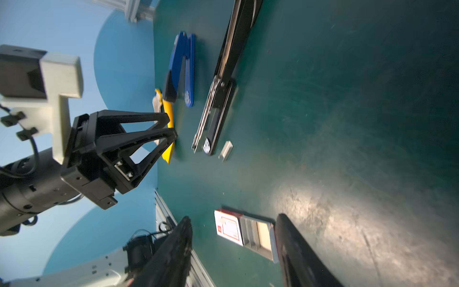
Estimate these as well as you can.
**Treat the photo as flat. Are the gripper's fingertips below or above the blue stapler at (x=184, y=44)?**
below

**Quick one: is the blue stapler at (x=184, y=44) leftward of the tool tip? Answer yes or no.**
yes

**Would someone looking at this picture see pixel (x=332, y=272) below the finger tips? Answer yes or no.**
yes

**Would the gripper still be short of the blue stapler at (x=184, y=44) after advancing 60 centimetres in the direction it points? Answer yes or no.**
no

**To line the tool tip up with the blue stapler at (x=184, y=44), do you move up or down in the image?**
up

